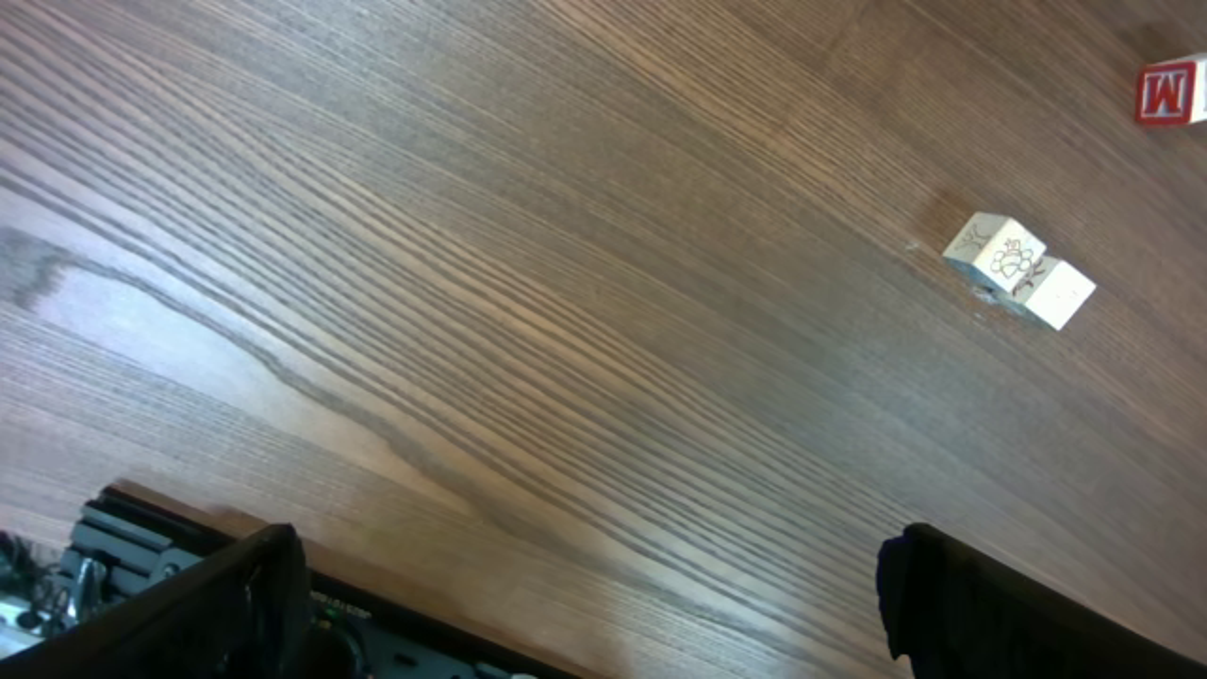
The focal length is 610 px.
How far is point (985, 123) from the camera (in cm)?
33.1
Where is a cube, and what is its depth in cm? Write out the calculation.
Position in the image: (994, 251)
Edges: (964, 228), (1025, 275)
Span in pixels = √((1025 - 964)² + (275 - 228)²) = 77 px
Physical span ≈ 4.0 cm
Distance from the camera = focal length × physical span / span in pixels = 610 × 4.0 / 77 = 31.7 cm
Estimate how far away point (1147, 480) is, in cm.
41.1
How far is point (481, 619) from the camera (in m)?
0.403
